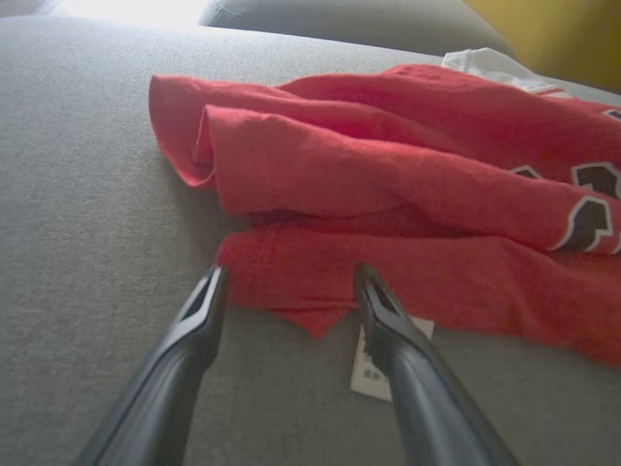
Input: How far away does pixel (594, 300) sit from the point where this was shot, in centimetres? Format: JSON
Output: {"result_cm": 12.4}
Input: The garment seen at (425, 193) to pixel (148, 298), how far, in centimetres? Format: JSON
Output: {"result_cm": 10.5}
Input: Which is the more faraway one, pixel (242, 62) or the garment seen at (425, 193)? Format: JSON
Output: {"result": "pixel (242, 62)"}
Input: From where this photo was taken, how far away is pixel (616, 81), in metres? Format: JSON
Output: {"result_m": 0.535}
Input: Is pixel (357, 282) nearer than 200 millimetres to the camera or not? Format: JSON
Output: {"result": true}
